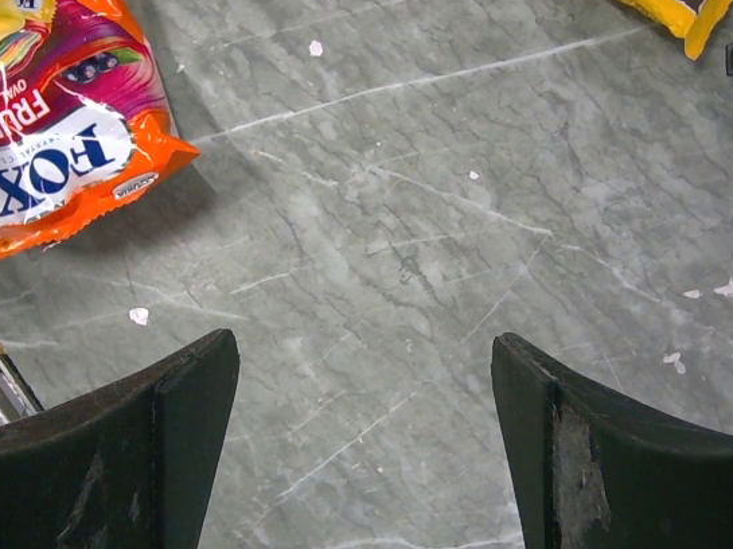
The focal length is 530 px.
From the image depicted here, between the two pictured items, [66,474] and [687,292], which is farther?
[687,292]

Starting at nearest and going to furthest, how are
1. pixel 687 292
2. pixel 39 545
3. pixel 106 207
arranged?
pixel 39 545
pixel 106 207
pixel 687 292

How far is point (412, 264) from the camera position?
258mm

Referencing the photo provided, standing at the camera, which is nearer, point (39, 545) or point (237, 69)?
point (39, 545)

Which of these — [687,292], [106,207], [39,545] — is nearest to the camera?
[39,545]

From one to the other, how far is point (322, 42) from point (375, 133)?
0.052 m

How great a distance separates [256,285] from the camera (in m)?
0.266

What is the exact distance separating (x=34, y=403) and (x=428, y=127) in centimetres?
25.2

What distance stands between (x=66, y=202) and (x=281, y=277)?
0.101 metres

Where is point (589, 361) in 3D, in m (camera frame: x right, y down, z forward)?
(0.108, 0.042, 0.251)

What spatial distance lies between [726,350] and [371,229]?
0.180 meters

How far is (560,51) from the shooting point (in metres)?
0.245

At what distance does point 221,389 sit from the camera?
0.133 m

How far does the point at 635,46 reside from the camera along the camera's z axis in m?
0.242

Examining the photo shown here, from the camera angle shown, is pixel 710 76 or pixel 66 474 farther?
pixel 710 76

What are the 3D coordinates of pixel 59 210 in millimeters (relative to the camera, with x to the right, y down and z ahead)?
(-136, -28, 238)

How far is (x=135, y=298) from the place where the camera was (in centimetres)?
27.3

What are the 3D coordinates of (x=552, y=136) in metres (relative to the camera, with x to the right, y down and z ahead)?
(0.088, -0.065, 0.248)

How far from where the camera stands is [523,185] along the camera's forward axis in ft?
0.821

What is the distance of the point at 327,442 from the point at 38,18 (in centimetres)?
23.7

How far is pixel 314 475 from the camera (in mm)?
268

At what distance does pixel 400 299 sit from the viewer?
0.259 m

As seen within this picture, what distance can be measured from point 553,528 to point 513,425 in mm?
30
